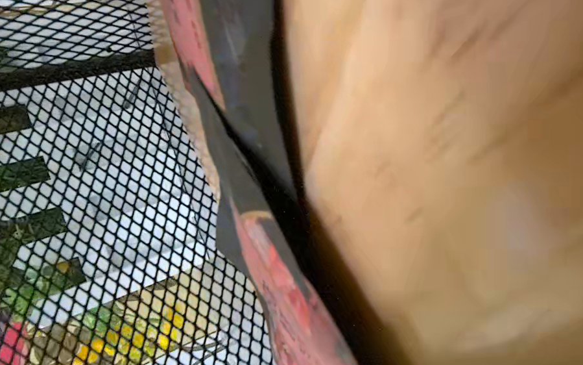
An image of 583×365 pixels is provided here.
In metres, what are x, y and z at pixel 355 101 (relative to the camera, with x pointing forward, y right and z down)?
(0.063, 0.010, -0.011)

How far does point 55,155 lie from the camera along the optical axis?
36.5 centimetres

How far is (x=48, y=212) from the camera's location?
0.35 m

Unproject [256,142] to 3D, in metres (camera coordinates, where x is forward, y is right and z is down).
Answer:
(0.097, -0.006, -0.008)

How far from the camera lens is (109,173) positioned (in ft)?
1.23

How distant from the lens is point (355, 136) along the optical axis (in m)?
0.07

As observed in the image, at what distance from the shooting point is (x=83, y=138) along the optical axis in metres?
0.37

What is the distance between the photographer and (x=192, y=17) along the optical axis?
9.4cm

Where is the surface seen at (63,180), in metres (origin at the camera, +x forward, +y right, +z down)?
(0.360, -0.162, -0.001)

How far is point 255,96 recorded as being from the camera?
8.7 cm

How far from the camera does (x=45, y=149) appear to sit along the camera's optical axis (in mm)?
362

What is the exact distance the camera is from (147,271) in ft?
1.20
